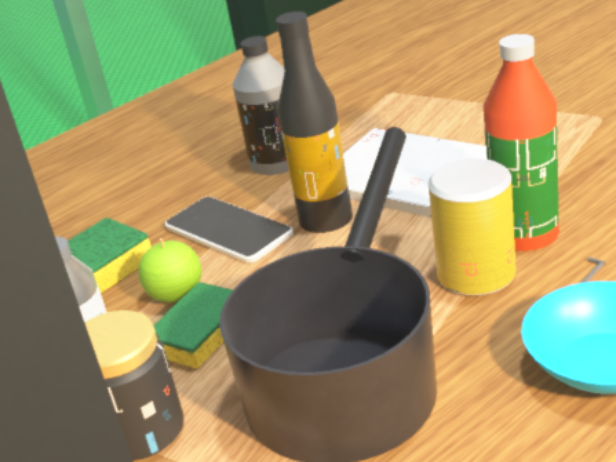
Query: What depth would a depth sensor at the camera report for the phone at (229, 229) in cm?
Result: 108.6
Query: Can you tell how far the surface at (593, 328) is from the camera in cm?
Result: 85.7
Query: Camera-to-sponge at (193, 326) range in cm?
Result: 91.6
